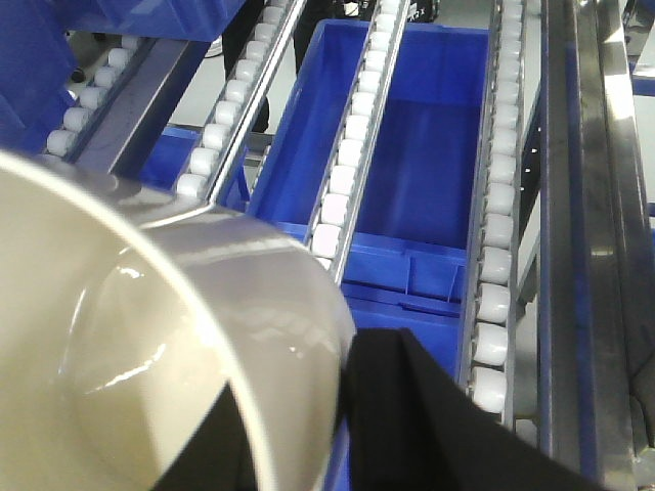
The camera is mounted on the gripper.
Judging from the image, how far is the white bin at (134, 339) from the spot at pixel (297, 165), in inches?
Answer: 29.6 inches.
I'm trying to figure out if the white bin at (134, 339) or the spot at pixel (647, 392) is closer to the camera. Which?
Answer: The white bin at (134, 339).
Tell me the distance between the camera and the spot at pixel (297, 165). [inches]
Answer: 35.1 inches.
Determine whether the spot at pixel (472, 324) is located at a distance greater than 35 inches from the camera.
Answer: Nope.
Q: distance between the spot at pixel (193, 277) and the spot at pixel (647, 392), in inches?
Answer: 13.6 inches.
